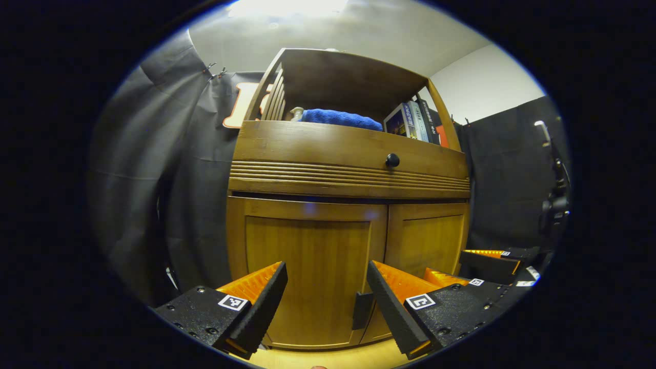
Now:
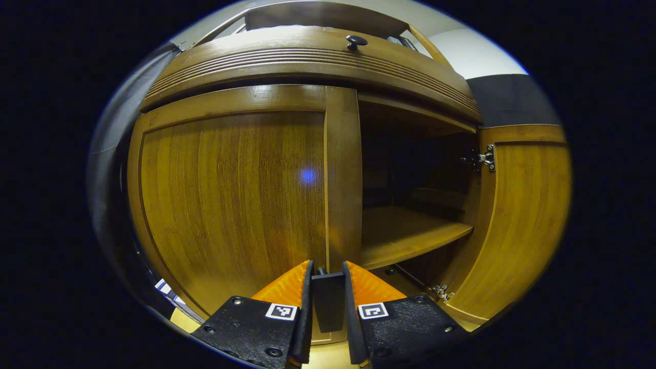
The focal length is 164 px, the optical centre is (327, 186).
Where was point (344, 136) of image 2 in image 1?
[379, 233]
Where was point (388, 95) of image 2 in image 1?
[405, 201]
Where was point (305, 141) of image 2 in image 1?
[360, 236]
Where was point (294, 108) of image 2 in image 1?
[357, 220]
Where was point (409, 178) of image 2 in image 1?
hidden
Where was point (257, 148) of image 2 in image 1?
[337, 240]
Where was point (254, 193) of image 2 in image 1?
[333, 261]
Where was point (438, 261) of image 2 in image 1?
hidden
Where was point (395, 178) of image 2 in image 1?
hidden
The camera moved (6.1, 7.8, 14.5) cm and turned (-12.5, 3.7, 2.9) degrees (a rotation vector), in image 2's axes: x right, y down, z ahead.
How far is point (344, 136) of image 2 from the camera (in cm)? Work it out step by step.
Same point in image 1: (379, 233)
Lens distortion: too large to triangulate
Depth by eye ≈ 13.9 cm
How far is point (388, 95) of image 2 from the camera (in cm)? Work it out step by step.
Same point in image 1: (405, 201)
Lens distortion: too large to triangulate
Depth by eye ≈ 14.8 cm
